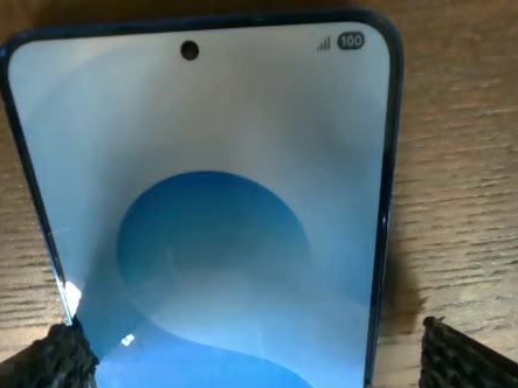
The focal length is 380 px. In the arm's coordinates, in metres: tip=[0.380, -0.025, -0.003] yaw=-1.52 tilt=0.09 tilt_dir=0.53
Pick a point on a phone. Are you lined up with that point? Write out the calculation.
Phone: pixel (204, 127)
Going straight down, the gripper lands at: (254, 343)
Offset right in the picture ≈ -0.010 m
Offset up in the picture ≈ 0.054 m
Picture right, in the arm's axes = (cos(yaw), sin(yaw)) = (cos(-1.52), sin(-1.52)) = (0.051, -0.999)
Picture up, in the arm's axes = (-sin(yaw), cos(yaw)) = (0.999, 0.051)
Move = offset right × picture right + offset up × picture up = -0.010 × (0.051, -0.999) + 0.054 × (0.999, 0.051) = (0.053, 0.013) m
Target = tip + move = (0.380, -0.025) + (0.053, 0.013) = (0.433, -0.012) m
Distance to move = √(0.053² + 0.013²) = 0.055 m
Lined up (within 0.02 m)? 0.055 ≥ 0.02, so no
